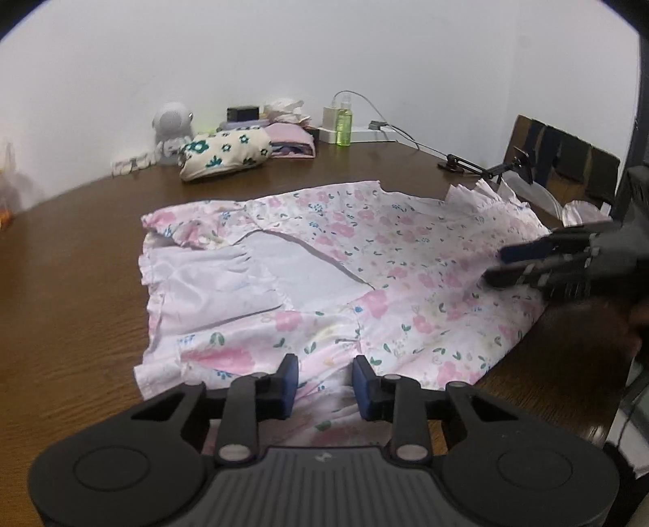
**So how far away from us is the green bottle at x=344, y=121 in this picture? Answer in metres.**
0.602 metres.

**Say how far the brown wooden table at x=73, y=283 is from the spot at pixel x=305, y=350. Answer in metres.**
0.248 metres.

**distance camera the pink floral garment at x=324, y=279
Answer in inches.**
9.2 inches.

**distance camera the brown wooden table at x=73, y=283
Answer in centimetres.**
22.3 centimetres.

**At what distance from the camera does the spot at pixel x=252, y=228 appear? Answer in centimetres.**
27.7 centimetres.

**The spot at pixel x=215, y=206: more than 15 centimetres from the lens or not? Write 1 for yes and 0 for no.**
1

